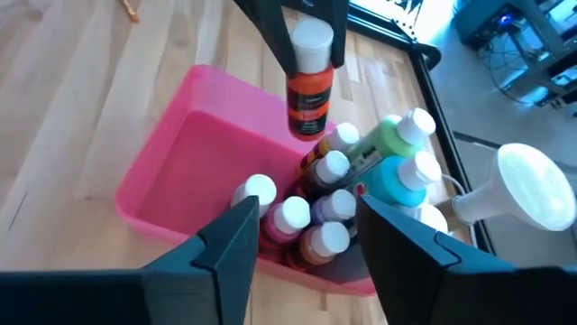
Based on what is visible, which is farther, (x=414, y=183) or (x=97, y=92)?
(x=97, y=92)

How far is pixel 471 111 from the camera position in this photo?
2.435m

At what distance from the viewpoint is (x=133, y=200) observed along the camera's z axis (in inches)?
10.92

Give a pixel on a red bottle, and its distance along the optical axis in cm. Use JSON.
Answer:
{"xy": [308, 86], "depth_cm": 18.3}

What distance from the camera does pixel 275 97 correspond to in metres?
0.343

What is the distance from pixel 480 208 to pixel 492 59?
3.563m

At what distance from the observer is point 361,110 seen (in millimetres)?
502

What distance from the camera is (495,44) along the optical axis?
3082mm

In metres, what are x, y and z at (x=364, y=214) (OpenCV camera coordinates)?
(0.026, 0.018, 0.097)

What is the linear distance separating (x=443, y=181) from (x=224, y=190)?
37.6cm

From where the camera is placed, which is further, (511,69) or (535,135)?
(511,69)

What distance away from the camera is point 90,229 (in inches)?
10.45

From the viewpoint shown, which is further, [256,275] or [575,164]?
[575,164]

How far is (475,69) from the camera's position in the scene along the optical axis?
2872 mm

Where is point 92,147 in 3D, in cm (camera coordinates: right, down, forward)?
(-20.0, -1.4, 29.9)

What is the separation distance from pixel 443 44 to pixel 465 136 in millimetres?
1158

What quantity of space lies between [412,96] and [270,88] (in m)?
0.314

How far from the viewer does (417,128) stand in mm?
259
